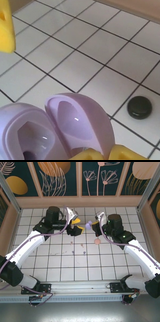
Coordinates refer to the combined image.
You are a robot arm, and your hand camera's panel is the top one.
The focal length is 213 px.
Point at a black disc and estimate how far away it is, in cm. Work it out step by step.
Location: (139, 107)
Edge pixels: (126, 107), (152, 107)
Apparent span = 152 - 126 = 26 px
Real span ~ 4.8 cm
Distance from the camera = focal length * real span / apparent span = 213 * 4.8 / 26 = 39.3 cm
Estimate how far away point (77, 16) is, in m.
0.648
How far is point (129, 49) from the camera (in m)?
0.531
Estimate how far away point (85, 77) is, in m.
0.493
